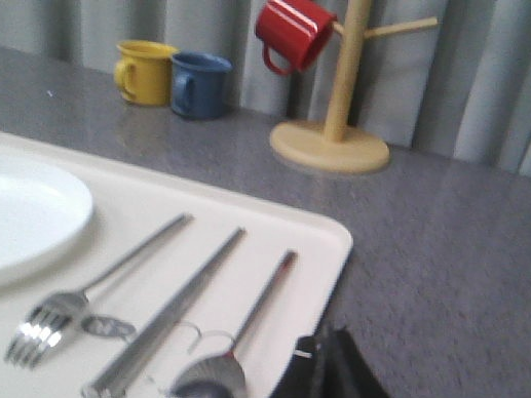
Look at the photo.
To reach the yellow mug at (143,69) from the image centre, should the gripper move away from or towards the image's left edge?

Towards.

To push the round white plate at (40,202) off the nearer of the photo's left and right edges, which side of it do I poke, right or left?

Right.

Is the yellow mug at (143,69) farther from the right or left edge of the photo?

Right.

